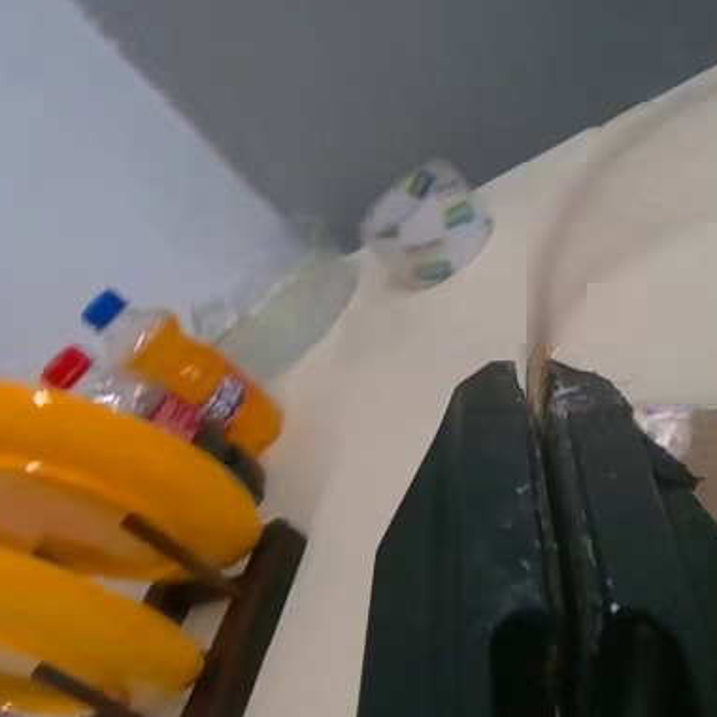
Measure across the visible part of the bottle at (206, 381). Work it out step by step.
Actual size ~ 15.8 cm
Opposite edges: (90, 305), (279, 429)
Size in pixels = sqrt((279 - 90)**2 + (429 - 305)**2) = 226 px
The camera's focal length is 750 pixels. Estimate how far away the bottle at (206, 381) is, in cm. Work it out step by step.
Depth = focal length * actual size / size in pixels = 750 * 15.8 / 226 = 52.4 cm
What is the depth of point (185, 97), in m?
0.76
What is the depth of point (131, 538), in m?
0.38
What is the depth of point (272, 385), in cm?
63.1
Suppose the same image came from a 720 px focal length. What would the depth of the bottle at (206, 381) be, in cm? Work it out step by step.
Depth = focal length * actual size / size in pixels = 720 * 15.8 / 226 = 50.3 cm
